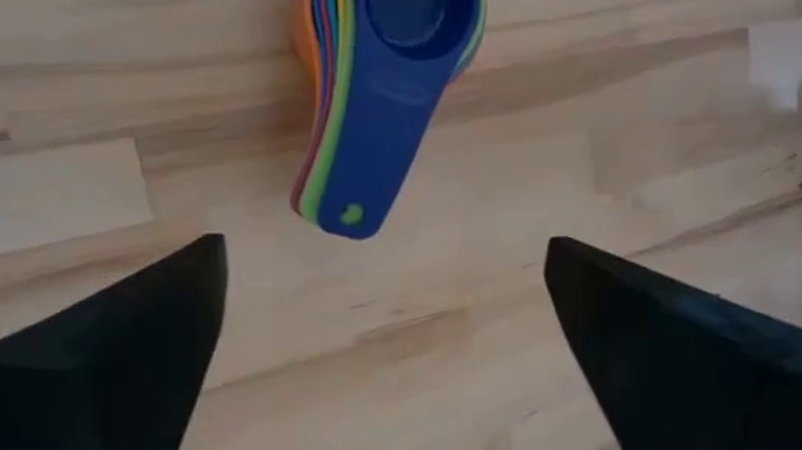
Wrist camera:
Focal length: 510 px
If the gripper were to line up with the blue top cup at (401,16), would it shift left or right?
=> right
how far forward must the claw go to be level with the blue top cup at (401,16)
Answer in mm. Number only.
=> 127
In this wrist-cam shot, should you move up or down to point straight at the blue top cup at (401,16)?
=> up
